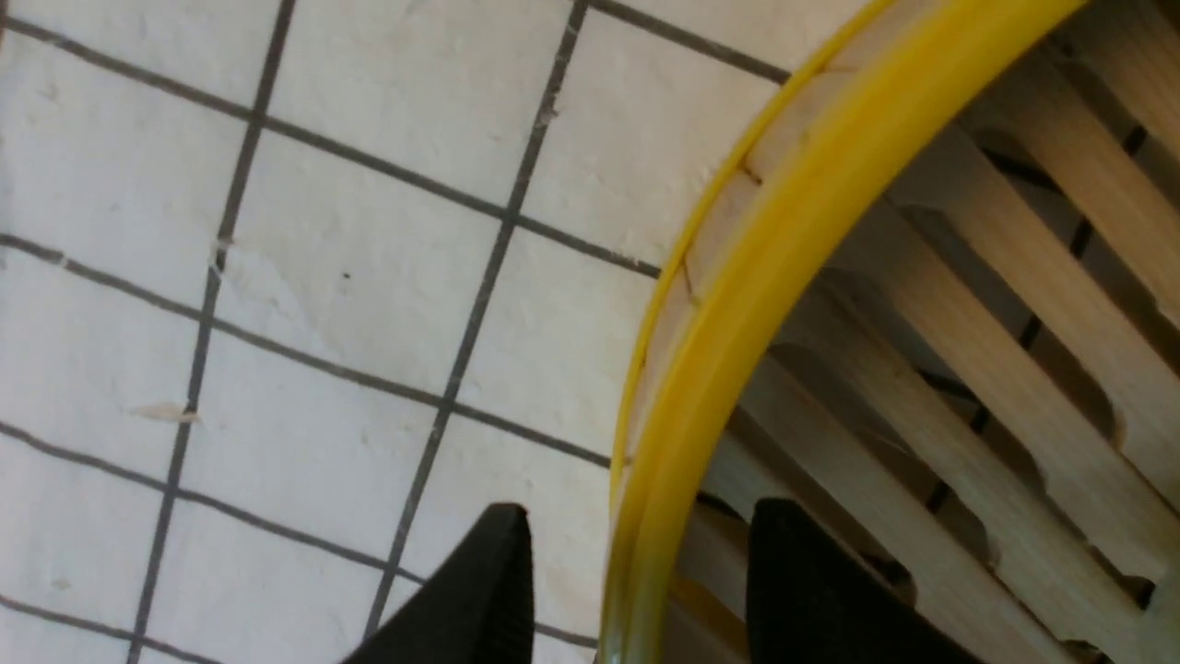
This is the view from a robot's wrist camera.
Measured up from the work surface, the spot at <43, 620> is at 0.000 m.
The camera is 0.156 m above the work surface.
